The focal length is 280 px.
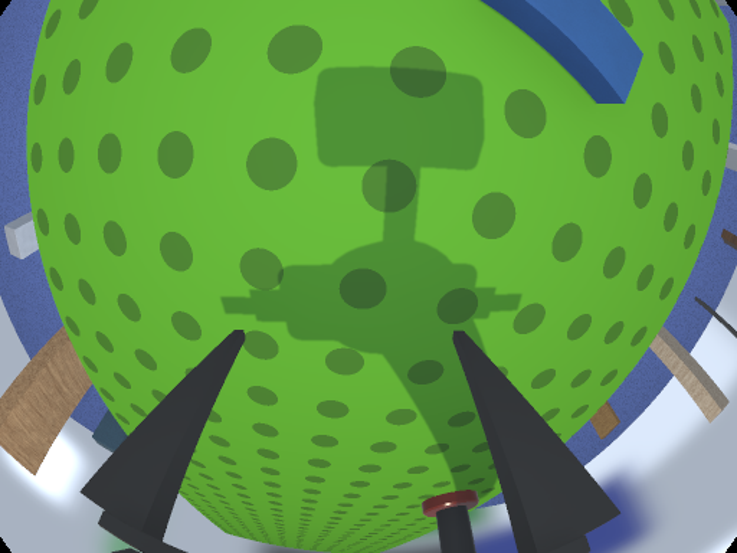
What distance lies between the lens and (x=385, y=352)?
16.8 cm

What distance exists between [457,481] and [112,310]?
42.3 centimetres

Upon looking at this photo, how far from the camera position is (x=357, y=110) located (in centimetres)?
10.5

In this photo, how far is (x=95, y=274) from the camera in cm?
13.8

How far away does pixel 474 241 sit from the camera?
0.134 meters

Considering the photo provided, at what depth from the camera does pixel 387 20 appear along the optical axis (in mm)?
85

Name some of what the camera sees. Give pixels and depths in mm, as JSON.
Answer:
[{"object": "block", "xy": [575, 46], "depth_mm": 67}]

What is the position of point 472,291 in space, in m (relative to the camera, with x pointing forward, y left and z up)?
(0.148, -0.058, -0.008)

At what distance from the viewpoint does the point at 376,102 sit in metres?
0.104

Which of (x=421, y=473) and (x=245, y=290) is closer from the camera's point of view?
(x=245, y=290)

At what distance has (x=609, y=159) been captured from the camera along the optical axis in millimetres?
109

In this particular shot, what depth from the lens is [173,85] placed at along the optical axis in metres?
0.091

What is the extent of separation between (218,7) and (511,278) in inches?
8.29

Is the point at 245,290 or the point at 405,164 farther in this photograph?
the point at 245,290

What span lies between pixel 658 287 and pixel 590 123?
0.566 feet

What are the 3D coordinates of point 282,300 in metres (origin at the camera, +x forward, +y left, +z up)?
(0.149, 0.047, -0.013)

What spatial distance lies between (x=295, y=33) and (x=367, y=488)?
1.402 ft

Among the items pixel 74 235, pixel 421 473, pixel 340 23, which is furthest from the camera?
pixel 421 473
